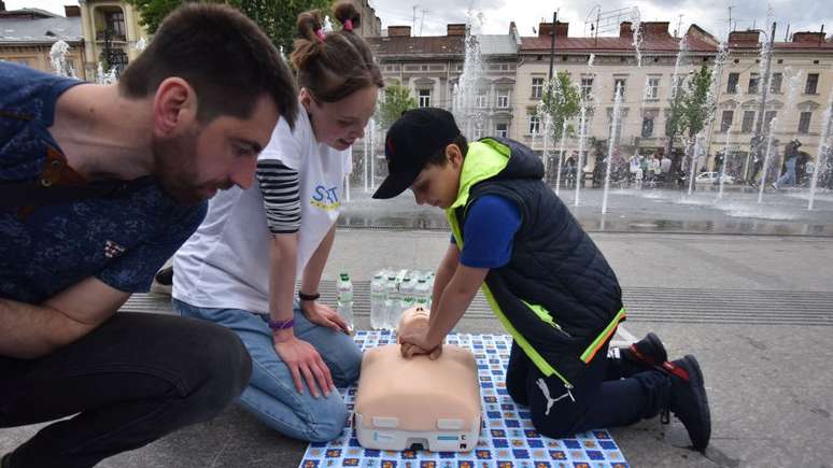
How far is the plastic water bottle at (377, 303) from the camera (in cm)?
339.8
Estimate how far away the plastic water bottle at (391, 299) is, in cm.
336.7
